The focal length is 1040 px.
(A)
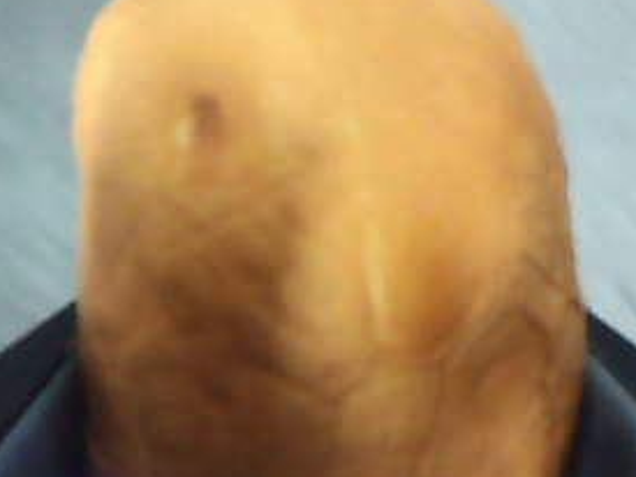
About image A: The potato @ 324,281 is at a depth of 3.3 inches.
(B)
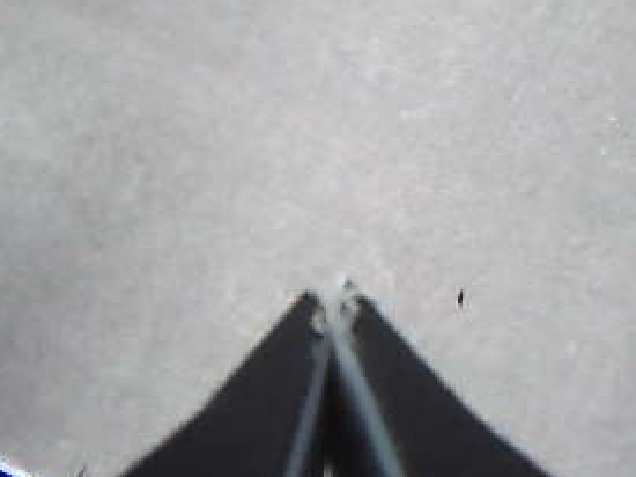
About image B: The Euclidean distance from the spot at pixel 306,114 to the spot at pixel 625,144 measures 5.4 inches.
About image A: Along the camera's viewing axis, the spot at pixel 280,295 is 3.4 inches out.
